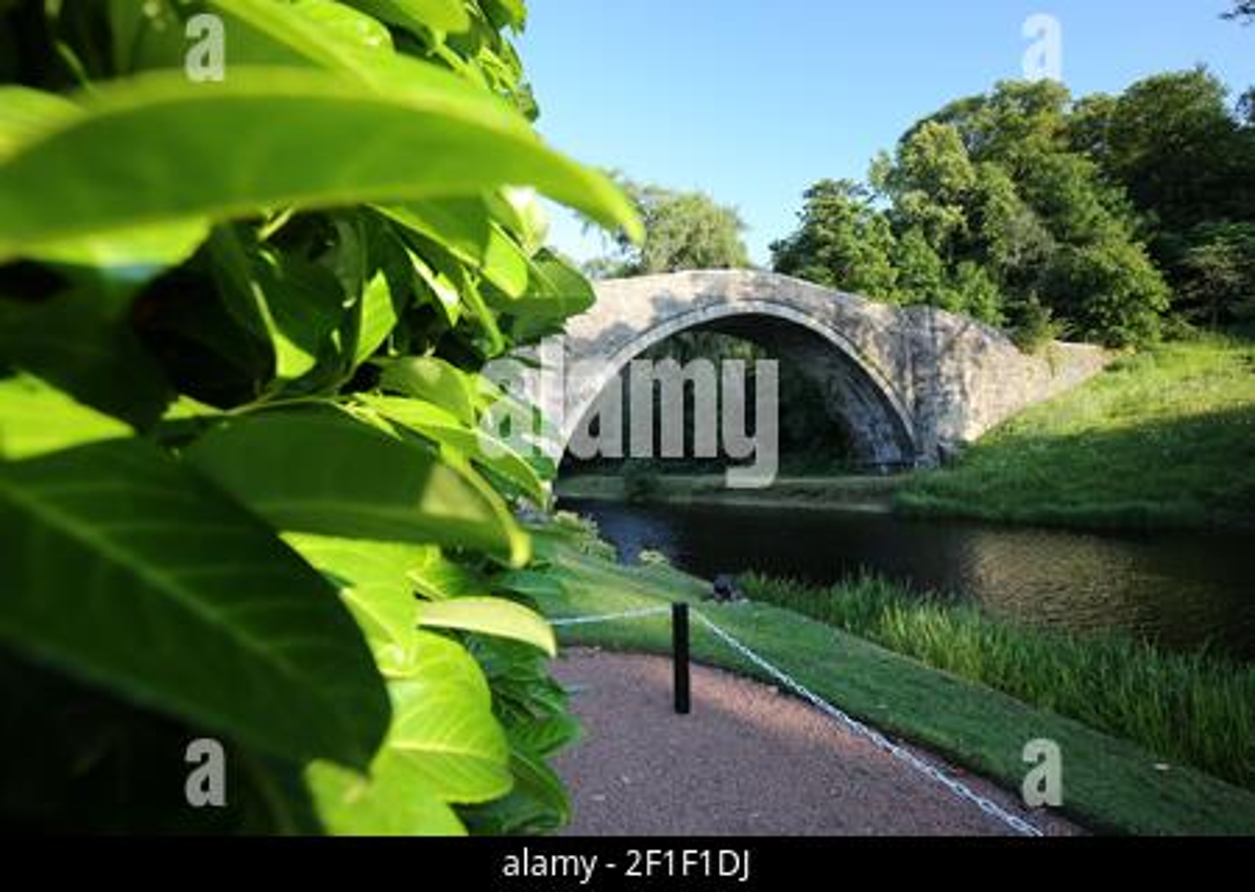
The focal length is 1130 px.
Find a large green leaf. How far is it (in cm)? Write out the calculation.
Position in the image: (355, 483)
Opposite edges: (199, 441), (525, 536)
Apparent size = sqrt((525 - 199)^2 + (536 - 441)^2) = 340 px
Physical size ≈ 12.0 cm
Depth = focal length * physical size / apparent size = 1130 * 12.0 / 340 = 39.9 cm
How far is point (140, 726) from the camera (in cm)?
39.6
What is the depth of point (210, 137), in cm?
38.6
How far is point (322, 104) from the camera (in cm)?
38.6
